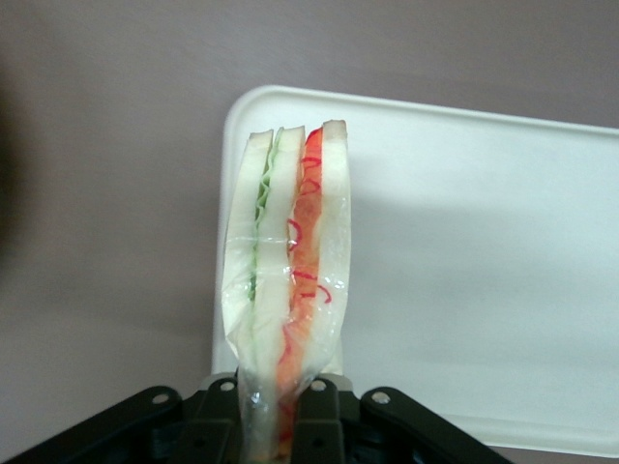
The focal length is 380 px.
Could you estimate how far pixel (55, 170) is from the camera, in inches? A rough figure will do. 11 in
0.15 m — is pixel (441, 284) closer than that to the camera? no
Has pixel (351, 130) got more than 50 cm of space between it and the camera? no
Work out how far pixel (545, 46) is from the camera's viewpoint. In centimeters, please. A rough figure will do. 25 cm
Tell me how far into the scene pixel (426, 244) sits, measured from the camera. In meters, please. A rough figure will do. 0.29 m
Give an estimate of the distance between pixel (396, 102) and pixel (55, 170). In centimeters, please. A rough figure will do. 25 cm
